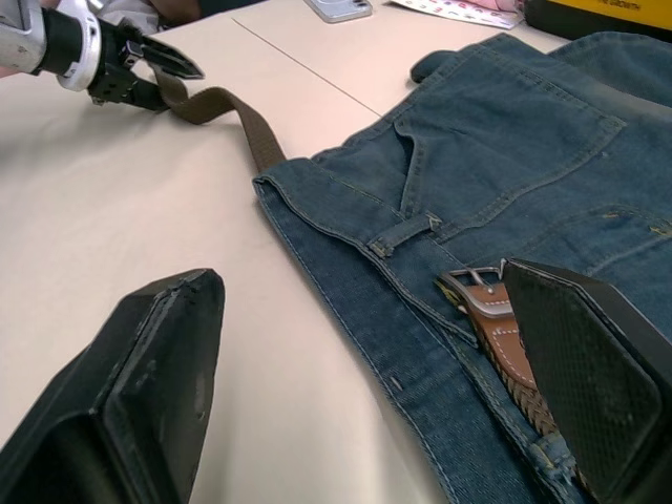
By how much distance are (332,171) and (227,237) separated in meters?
0.10

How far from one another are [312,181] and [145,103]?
198mm

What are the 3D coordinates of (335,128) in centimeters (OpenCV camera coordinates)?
(0.1, -10.7, 38.3)

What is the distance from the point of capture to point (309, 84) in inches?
17.76

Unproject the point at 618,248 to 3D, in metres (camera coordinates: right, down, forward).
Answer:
(0.174, 0.002, 0.250)

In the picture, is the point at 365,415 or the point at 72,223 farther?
the point at 72,223

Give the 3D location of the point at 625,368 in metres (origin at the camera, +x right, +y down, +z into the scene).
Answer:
(0.043, 0.018, 0.060)

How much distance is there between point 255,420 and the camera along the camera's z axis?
19.9 centimetres

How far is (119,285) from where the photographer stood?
26.9 centimetres

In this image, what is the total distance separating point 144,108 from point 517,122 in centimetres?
34.4

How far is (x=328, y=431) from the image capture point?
0.19 m

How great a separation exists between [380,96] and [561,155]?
0.18 metres

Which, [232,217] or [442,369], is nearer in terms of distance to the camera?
[442,369]

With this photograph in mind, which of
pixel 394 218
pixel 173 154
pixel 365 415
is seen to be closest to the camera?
pixel 365 415

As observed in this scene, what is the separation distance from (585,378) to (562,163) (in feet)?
0.96

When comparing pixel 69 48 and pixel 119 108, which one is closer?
pixel 69 48

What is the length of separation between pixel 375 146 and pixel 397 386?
0.707 ft

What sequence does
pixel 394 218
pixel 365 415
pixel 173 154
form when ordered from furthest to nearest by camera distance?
pixel 173 154
pixel 394 218
pixel 365 415

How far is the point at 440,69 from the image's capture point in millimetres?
404

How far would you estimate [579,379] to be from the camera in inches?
2.78

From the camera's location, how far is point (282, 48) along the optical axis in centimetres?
53.0

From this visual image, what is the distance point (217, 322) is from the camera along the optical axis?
0.10m

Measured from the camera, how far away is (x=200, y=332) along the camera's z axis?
0.08 meters
